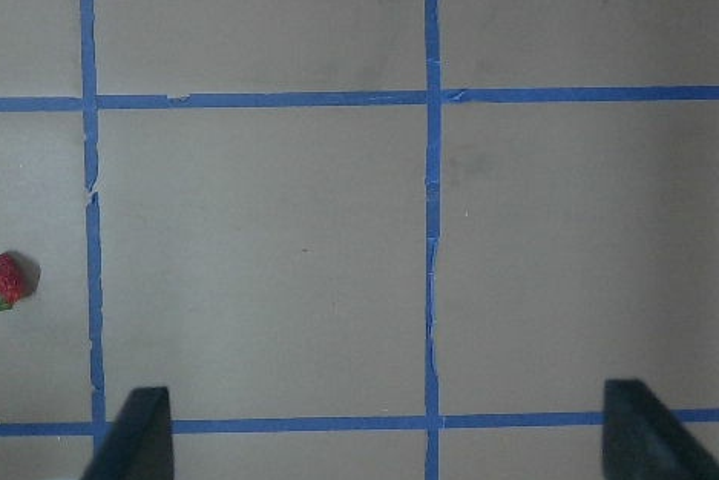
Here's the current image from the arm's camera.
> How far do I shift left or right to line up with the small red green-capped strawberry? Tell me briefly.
Close to 24.0cm left.
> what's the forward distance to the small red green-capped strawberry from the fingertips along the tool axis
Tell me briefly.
Roughly 31.9cm ahead of the tips.
